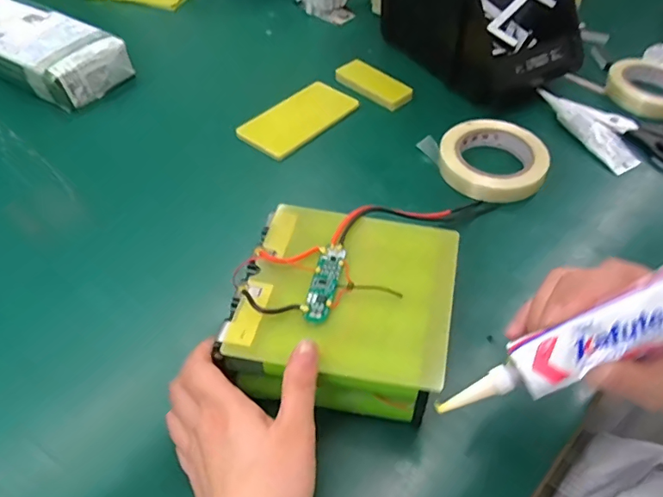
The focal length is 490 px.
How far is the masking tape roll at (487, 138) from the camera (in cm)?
53.2
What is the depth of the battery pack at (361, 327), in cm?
36.0
